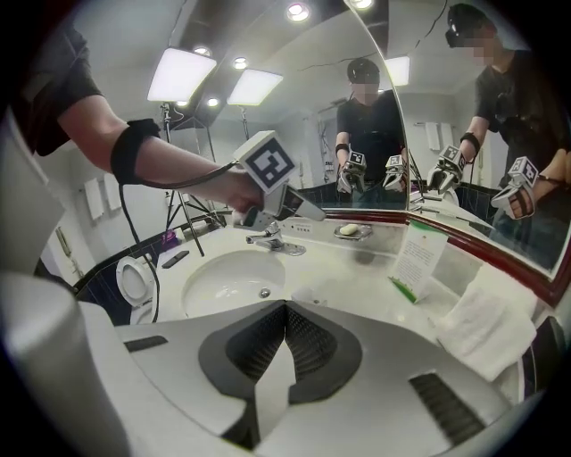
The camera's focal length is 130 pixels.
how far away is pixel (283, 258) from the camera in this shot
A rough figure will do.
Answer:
Maybe 47 cm.
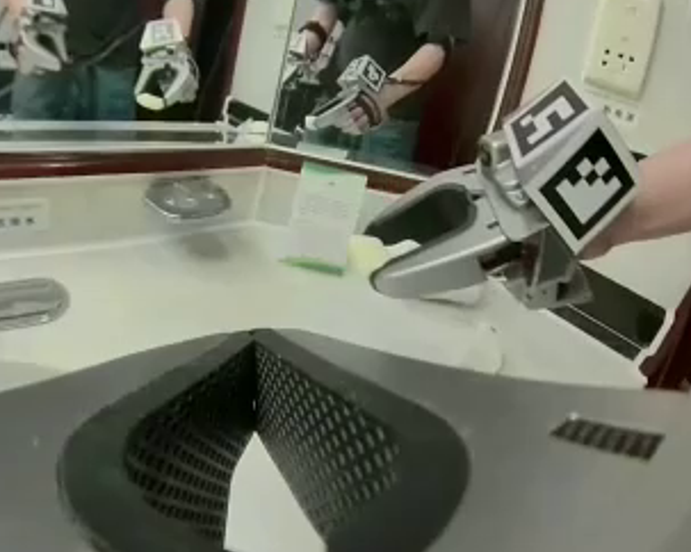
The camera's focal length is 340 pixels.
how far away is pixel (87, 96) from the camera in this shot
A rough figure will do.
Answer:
Maybe 67 cm.
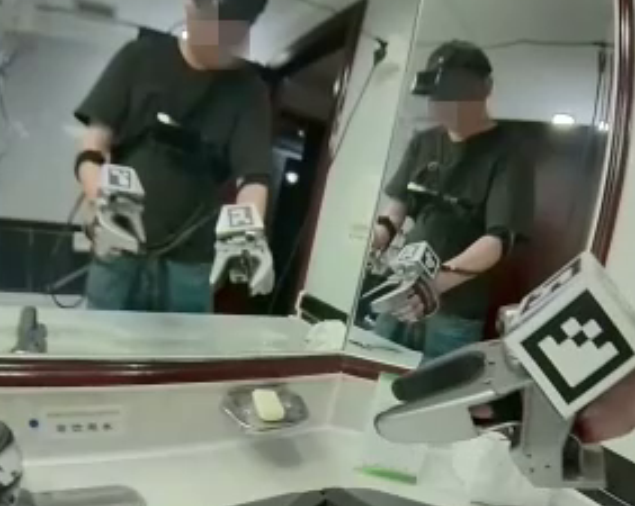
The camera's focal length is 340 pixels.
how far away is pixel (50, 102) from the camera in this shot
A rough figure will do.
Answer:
Maybe 171 cm.
